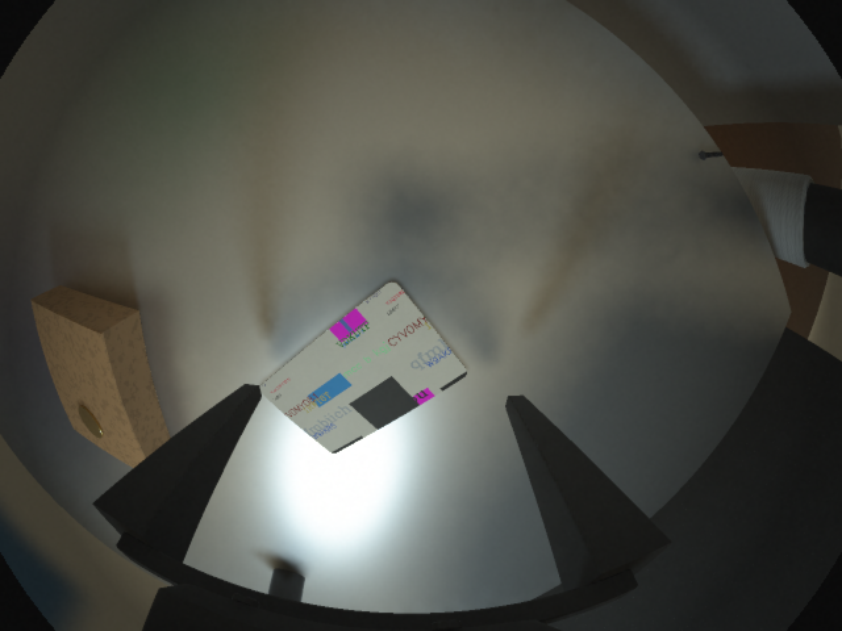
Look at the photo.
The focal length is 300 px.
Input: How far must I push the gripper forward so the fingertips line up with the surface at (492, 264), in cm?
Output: 1.9 centimeters
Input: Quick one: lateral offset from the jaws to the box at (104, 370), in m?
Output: 0.142 meters left
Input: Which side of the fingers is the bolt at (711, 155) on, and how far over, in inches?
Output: 7.0 inches right
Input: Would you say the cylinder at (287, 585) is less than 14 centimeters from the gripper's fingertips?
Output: no
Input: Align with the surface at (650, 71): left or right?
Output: right
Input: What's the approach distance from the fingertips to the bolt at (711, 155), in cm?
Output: 1.9 centimeters
